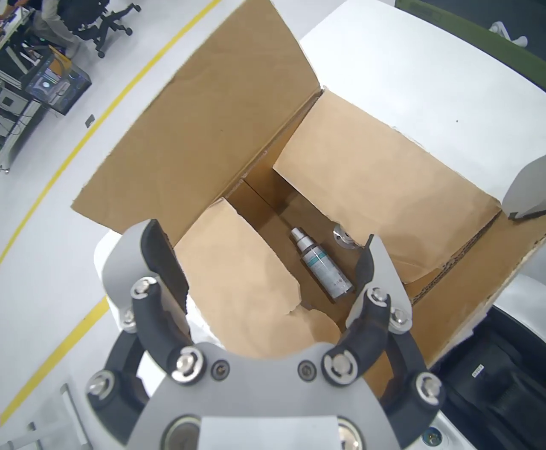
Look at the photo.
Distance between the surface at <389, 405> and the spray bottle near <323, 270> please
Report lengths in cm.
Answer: 27.0
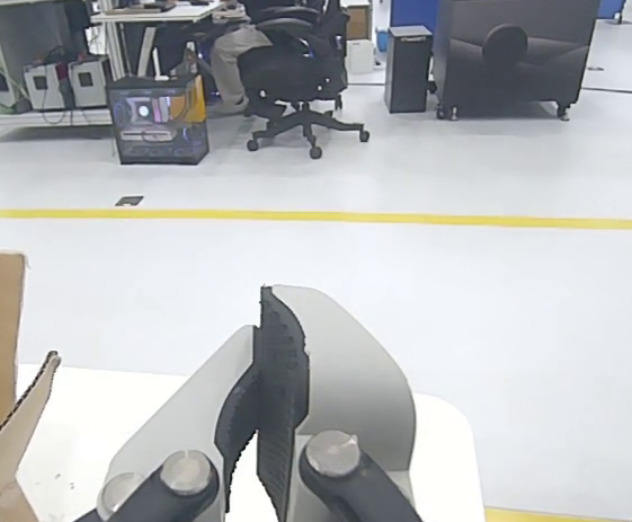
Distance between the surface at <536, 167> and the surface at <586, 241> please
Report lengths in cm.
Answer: 74.5
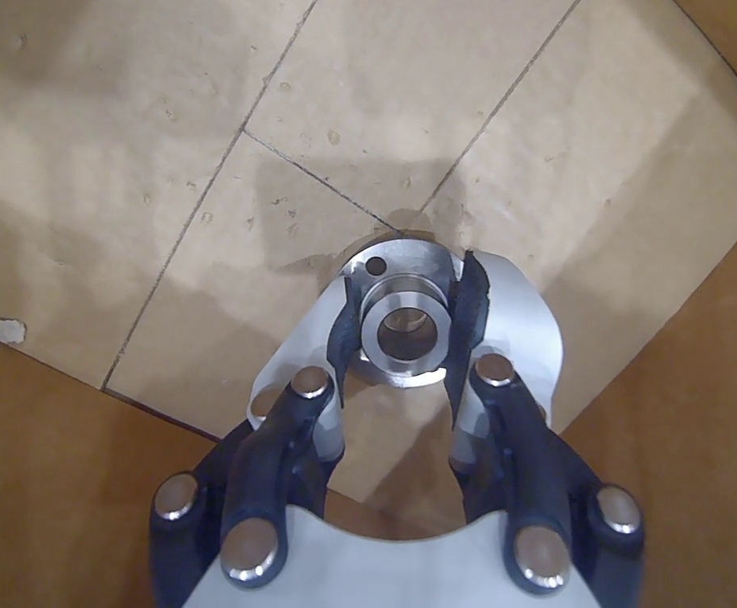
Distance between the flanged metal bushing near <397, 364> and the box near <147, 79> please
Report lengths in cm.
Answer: 11.1
